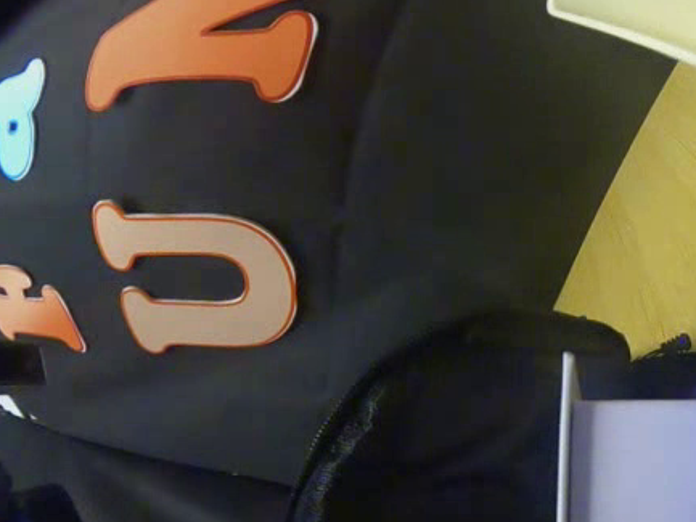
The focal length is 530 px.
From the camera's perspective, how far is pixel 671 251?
1.164 ft

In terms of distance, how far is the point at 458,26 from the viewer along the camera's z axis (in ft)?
1.51

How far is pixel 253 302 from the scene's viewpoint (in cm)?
71.3

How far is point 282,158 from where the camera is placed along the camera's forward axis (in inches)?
22.68

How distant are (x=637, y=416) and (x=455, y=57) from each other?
0.47m

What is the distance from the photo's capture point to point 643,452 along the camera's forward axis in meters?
0.09

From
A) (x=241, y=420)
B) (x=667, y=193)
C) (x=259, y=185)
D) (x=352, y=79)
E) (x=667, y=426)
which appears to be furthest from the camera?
(x=241, y=420)

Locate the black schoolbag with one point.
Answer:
(452, 482)

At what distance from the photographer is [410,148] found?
55.2cm

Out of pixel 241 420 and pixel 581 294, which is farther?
pixel 241 420

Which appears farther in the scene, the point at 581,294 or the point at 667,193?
the point at 581,294

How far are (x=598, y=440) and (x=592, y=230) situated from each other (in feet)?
1.76

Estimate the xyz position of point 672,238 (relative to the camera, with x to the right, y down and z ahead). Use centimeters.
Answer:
(25.4, -3.1, 35.7)

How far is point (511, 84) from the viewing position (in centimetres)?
49.3

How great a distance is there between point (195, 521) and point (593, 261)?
736 millimetres

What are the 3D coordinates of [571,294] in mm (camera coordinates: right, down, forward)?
(271, 44, 586)

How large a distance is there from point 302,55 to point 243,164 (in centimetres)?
15.1

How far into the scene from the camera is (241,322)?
73.7cm
